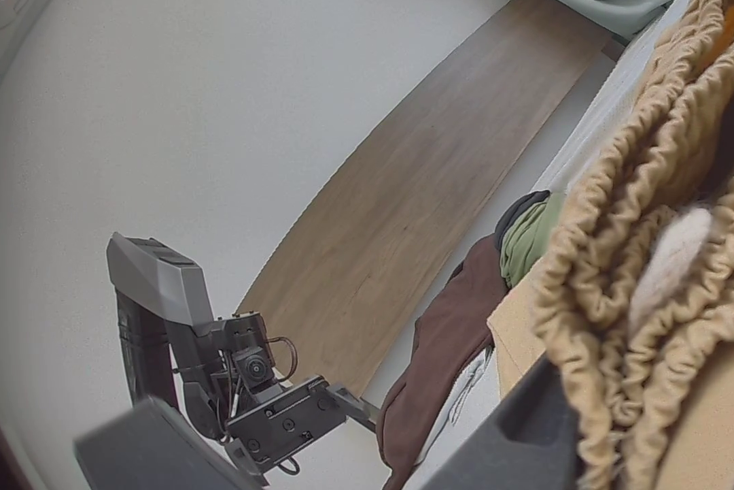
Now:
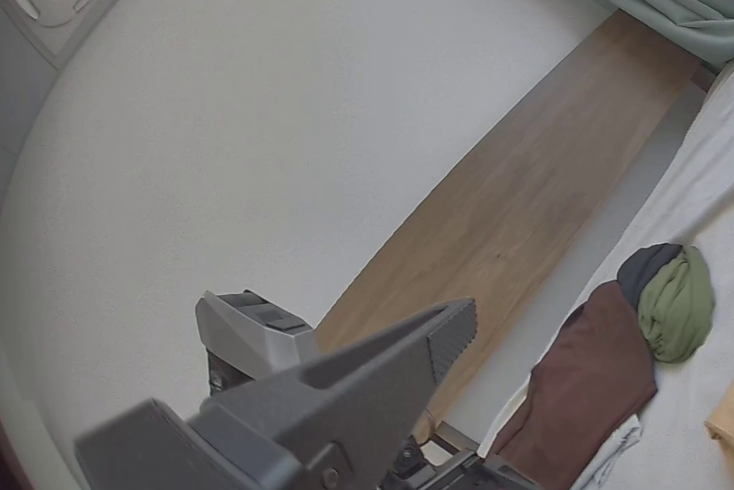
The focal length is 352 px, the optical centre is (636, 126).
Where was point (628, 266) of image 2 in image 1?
[504, 218]
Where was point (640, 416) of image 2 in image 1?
[488, 351]
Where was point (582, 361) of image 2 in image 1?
[452, 306]
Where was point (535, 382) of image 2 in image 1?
[417, 333]
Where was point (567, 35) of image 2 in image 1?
[477, 10]
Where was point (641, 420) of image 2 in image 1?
[488, 355]
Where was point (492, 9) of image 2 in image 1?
out of view
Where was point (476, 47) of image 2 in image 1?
[387, 25]
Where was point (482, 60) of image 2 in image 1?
[392, 38]
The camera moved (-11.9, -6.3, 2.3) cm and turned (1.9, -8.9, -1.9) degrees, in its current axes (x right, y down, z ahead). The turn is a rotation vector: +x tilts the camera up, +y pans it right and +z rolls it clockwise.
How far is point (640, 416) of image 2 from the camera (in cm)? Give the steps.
Same point in image 1: (488, 351)
Lens distortion: too large to triangulate
Depth by eye ≈ 31.5 cm
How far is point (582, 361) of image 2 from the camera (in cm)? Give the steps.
Same point in image 1: (452, 306)
Lens distortion: too large to triangulate
Depth by eye ≈ 41.5 cm
